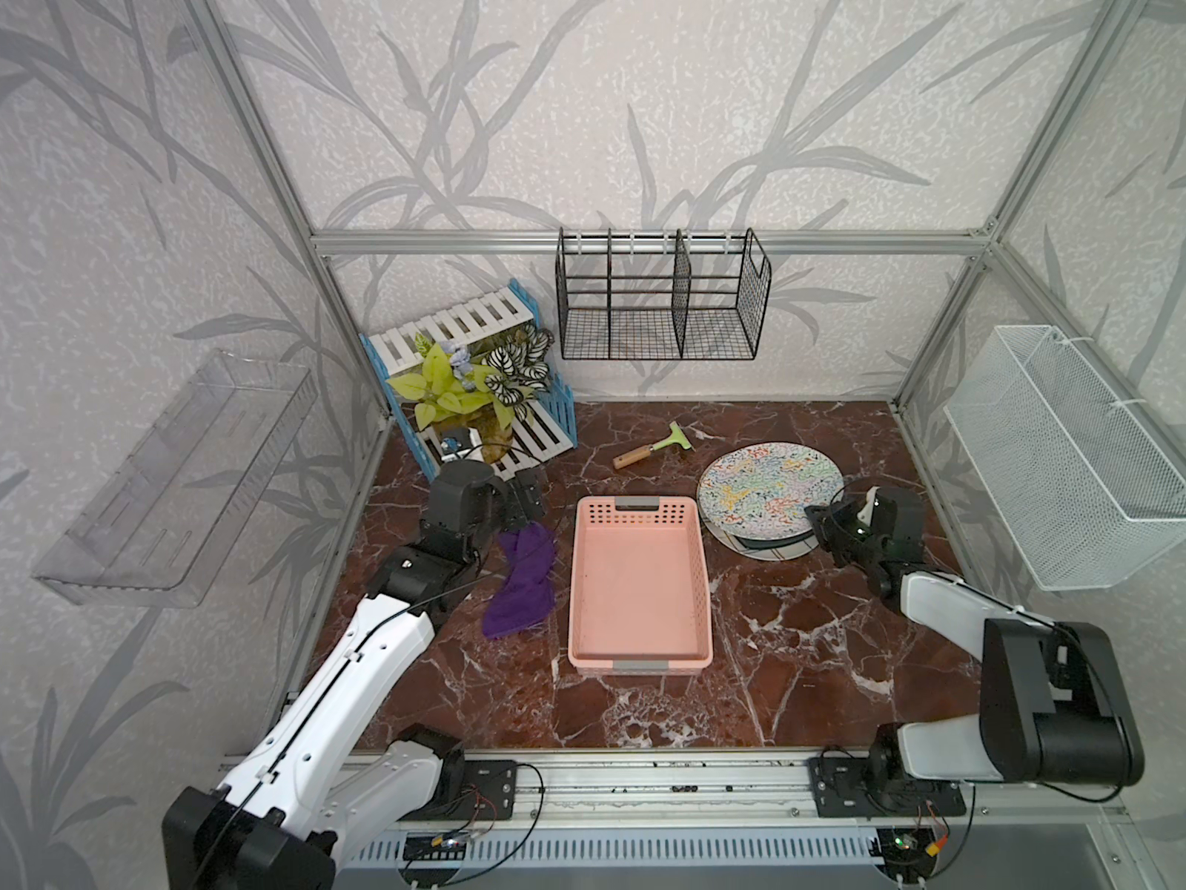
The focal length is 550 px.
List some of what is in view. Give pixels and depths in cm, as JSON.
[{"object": "black wire basket", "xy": [619, 296], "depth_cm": 107.6}, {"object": "blue white slatted crate", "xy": [388, 349], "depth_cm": 92.6}]
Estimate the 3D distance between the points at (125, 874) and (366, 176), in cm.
98.4
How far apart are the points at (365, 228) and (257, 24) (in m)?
0.29
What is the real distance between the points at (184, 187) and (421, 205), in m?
0.33
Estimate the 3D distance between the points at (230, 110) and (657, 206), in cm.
64.3
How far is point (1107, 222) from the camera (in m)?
0.76
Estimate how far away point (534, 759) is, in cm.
79.0
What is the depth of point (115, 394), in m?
0.62
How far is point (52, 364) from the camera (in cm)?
54.6
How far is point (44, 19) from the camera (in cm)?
54.0
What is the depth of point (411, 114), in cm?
82.3
